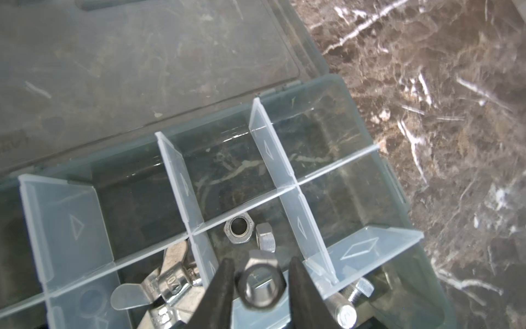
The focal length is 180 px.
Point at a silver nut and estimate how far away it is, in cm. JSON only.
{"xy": [238, 229], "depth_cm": 16.4}
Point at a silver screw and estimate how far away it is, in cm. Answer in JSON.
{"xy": [362, 287], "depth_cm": 14.7}
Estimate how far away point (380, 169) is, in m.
0.146
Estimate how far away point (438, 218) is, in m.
0.198
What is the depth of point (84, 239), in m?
0.124
